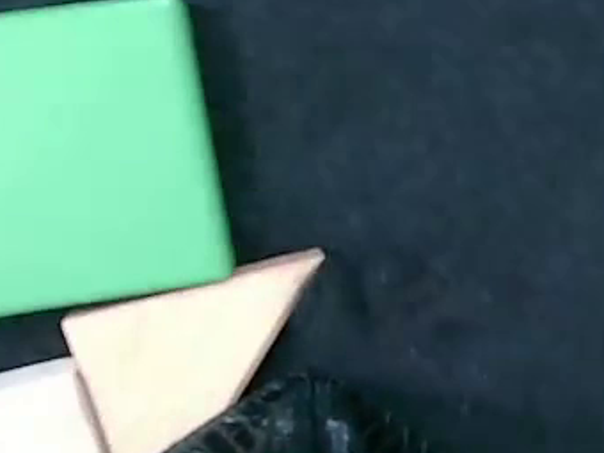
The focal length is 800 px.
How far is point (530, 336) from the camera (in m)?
0.138
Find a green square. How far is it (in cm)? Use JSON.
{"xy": [52, 125], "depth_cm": 11.5}
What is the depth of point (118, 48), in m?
0.114
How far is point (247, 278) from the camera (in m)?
0.127
